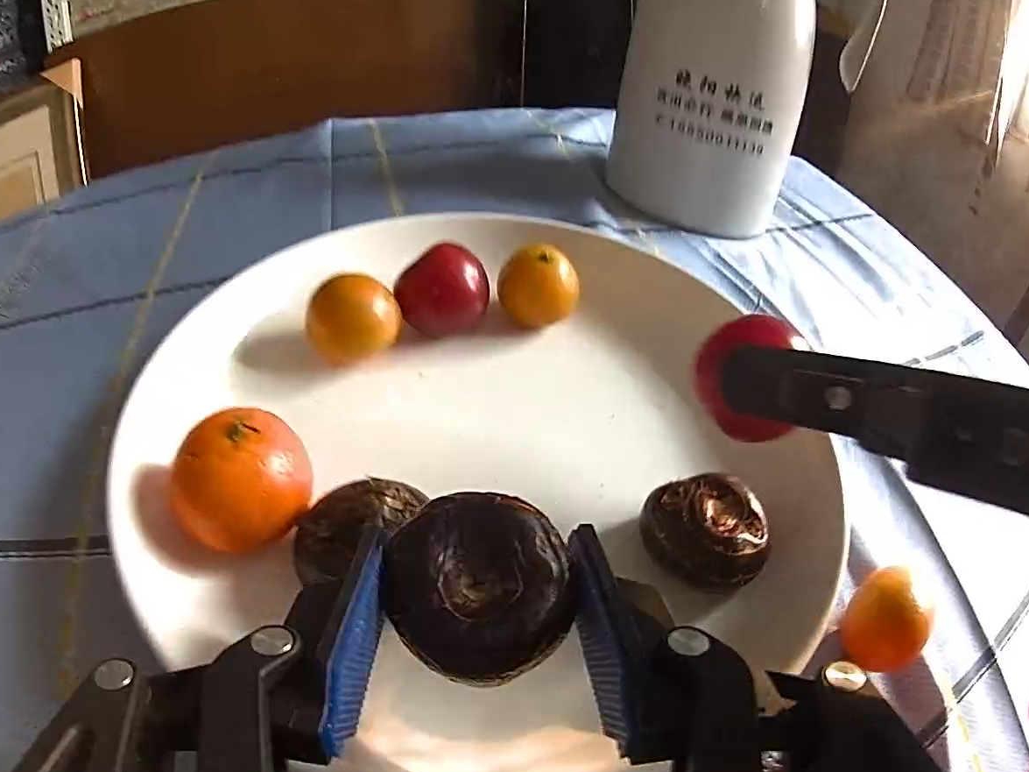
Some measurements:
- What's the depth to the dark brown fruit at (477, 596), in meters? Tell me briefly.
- The dark brown fruit at (477, 596) lies at roughly 0.097m from the camera.
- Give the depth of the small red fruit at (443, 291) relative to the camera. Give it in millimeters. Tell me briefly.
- The small red fruit at (443, 291) is at a depth of 215mm.
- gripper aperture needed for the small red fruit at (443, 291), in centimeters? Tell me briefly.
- From the image, the width of the small red fruit at (443, 291) is estimated at 3.9cm.
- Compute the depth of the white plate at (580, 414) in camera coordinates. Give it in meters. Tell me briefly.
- In camera coordinates, the white plate at (580, 414) has a depth of 0.210m.
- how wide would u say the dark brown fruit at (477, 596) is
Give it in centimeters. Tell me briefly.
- To grasp the dark brown fruit at (477, 596), the gripper must open about 3.8cm.
